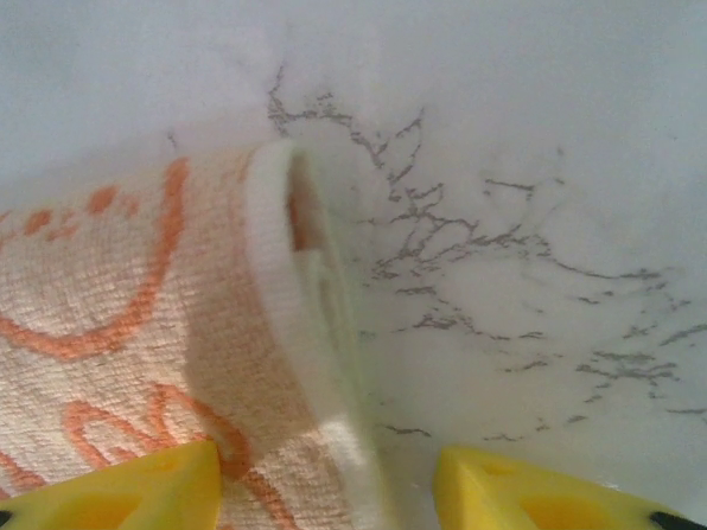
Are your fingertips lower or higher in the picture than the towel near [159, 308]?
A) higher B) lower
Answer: B
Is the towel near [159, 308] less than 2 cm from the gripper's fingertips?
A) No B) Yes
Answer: A
